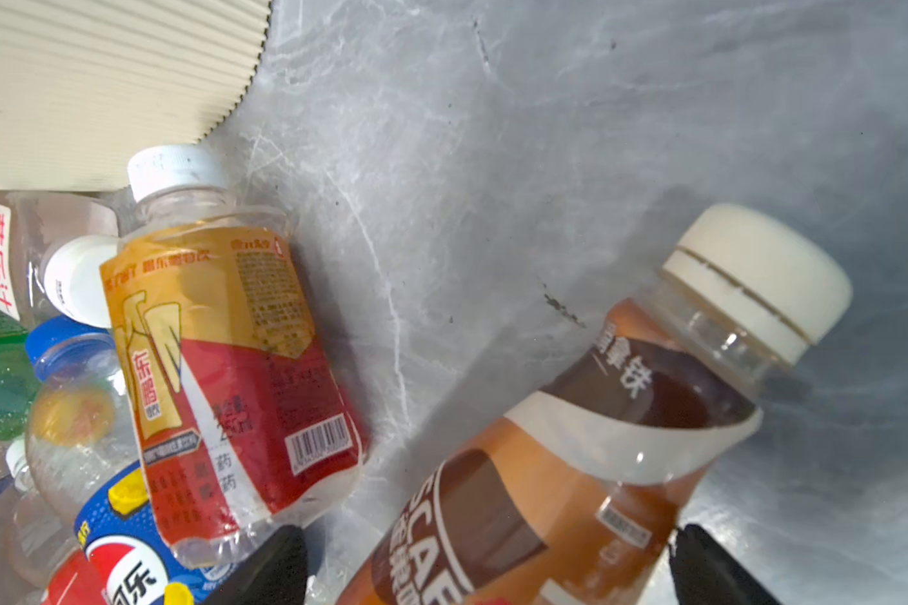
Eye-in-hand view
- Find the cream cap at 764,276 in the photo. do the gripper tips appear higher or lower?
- lower
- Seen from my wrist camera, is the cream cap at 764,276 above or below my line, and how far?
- up 5.4 centimeters
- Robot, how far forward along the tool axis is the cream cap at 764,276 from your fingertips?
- about 1.3 centimeters
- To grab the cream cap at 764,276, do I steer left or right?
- right
